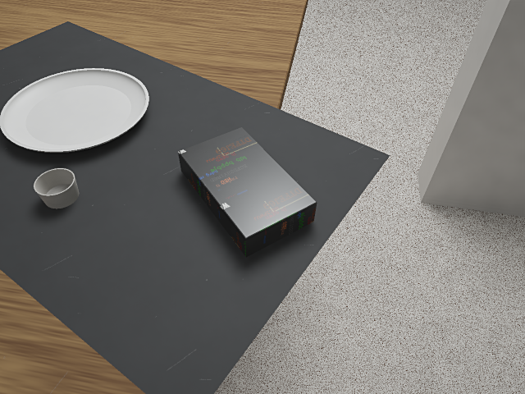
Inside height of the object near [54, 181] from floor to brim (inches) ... 0.9
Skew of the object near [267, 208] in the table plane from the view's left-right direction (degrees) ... 57
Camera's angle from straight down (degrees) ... 43
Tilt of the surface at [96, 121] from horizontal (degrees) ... 0
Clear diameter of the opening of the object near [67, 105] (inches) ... 7.7
